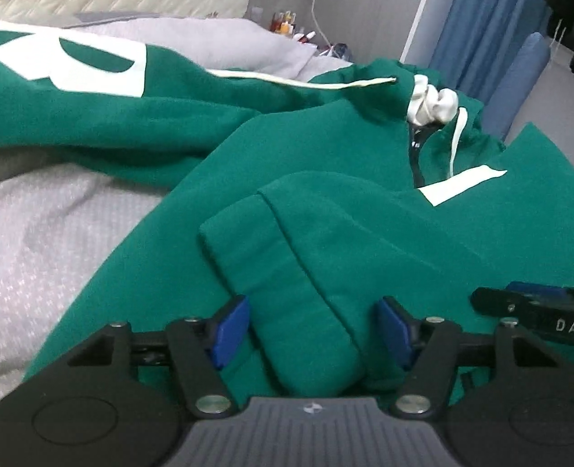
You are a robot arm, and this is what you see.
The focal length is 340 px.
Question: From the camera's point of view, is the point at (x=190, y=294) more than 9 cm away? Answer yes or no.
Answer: yes

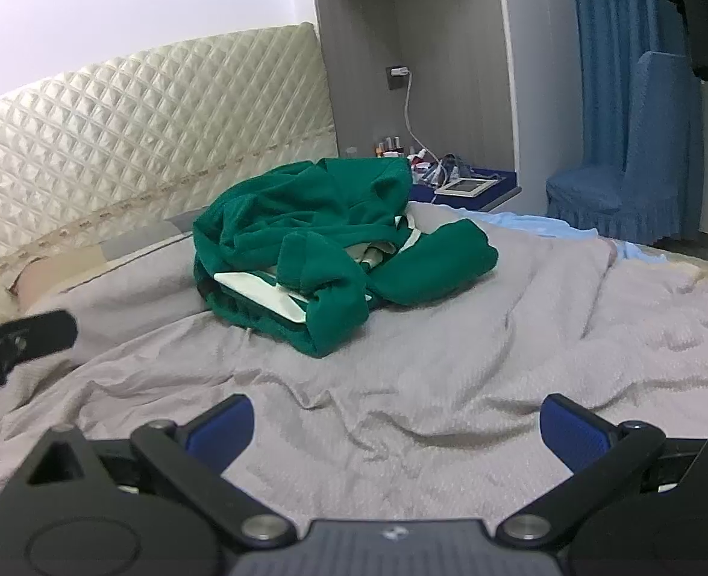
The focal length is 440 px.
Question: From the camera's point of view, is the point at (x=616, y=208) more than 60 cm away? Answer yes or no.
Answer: yes

